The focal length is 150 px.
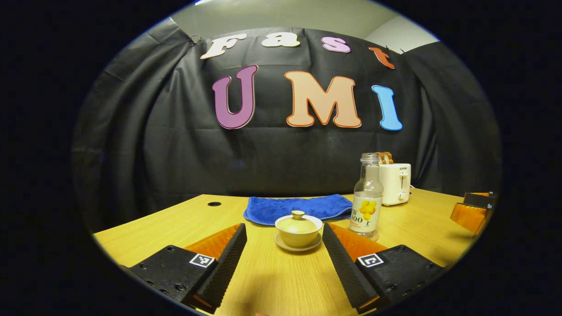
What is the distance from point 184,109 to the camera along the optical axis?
58.1 cm

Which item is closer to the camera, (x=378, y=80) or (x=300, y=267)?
(x=300, y=267)

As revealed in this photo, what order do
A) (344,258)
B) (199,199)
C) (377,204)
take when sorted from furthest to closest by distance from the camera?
1. (199,199)
2. (377,204)
3. (344,258)

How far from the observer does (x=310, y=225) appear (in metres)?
0.22

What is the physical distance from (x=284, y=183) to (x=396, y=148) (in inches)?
23.24

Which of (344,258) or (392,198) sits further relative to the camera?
(392,198)

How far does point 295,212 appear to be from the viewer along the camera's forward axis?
0.23m

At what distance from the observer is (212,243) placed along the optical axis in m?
0.09

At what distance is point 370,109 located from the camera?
22.07 inches

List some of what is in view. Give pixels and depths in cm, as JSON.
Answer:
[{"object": "folded blue towel", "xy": [298, 205], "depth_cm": 40.7}]

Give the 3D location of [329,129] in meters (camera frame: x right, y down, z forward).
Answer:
(0.202, -0.138, 0.582)

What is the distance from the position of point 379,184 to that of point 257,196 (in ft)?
1.75

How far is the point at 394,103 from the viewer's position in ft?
1.80

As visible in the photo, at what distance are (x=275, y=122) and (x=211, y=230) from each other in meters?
0.50

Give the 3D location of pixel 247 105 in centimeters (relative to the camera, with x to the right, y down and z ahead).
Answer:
(-13.0, -23.5, 53.0)

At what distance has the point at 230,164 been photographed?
0.63 meters

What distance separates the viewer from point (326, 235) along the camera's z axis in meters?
0.13

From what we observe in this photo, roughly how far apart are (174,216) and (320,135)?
63.0cm
